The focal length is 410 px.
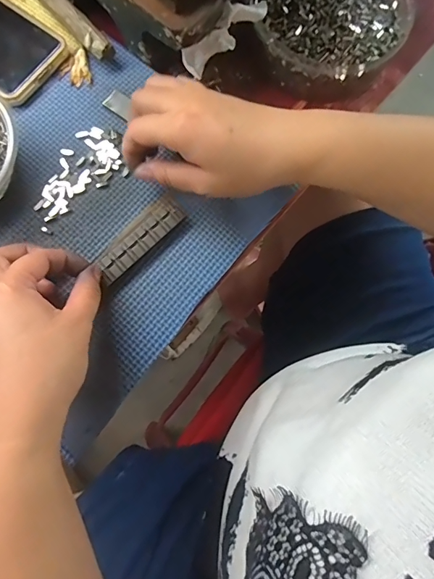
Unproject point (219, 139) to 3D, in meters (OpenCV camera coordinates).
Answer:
(0.002, -0.096, 0.252)

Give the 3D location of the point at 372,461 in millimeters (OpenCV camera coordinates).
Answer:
(74, 81, 208)

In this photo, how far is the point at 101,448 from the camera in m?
0.95

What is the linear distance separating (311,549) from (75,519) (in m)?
0.15

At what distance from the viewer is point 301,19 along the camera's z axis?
1.087 ft

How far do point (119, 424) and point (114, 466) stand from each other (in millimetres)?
447

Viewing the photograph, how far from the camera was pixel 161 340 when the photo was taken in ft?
1.01

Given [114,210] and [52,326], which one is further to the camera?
[114,210]

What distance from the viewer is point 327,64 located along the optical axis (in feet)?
1.08

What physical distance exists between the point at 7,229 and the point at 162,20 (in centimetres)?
20.0

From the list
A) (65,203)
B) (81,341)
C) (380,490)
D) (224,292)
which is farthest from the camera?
(224,292)

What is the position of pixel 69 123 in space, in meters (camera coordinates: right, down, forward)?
(-0.128, -0.143, 0.331)

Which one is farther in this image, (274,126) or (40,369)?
(274,126)

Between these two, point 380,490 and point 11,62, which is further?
point 11,62

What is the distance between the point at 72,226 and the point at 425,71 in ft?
4.63

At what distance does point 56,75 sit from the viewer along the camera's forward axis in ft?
1.10

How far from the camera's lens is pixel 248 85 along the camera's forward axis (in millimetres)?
353

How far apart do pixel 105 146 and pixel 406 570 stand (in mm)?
320

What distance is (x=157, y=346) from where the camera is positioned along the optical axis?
0.31 m

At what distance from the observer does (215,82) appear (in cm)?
33.4

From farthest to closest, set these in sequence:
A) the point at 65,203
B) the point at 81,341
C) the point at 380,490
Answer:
the point at 65,203
the point at 81,341
the point at 380,490

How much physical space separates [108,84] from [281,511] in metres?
0.34

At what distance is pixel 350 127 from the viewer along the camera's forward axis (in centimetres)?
26.2
